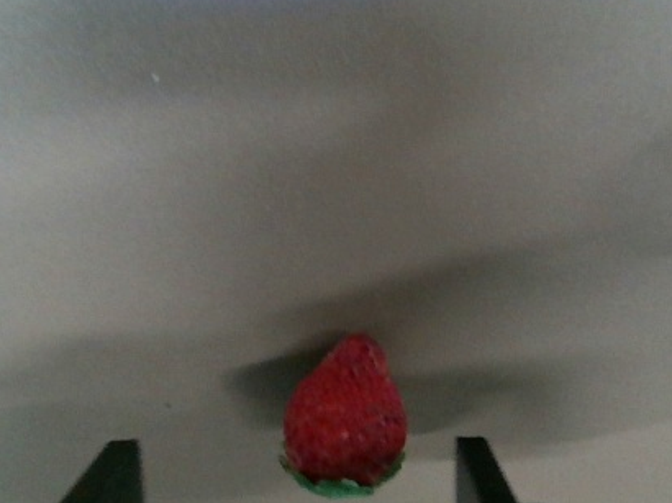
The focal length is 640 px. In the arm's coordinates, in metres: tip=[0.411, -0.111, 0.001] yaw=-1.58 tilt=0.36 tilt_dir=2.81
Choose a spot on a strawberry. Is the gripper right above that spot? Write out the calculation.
Strawberry: pixel (345, 415)
Spot straight below the gripper: (301, 477)
Gap right in the picture: about 0.013 m
Gap up in the picture: about 0.027 m
Picture right, in the arm's axes = (cos(yaw), sin(yaw)) = (cos(-1.58), sin(-1.58)) = (-0.009, -1.000)
Picture up, in the arm's axes = (-sin(yaw), cos(yaw)) = (1.000, -0.009)
Move = gap right * picture right + gap up * picture up = 0.013 * (-0.009, -1.000) + 0.027 * (1.000, -0.009) = (0.027, -0.013) m
New position = tip + move = (0.411, -0.111) + (0.027, -0.013) = (0.438, -0.124) m
Length of the move = sqrt(0.027^2 + (-0.013)^2) = 0.030 m
Lined up (within 0.02 m)? 0.030 >= 0.02, so no
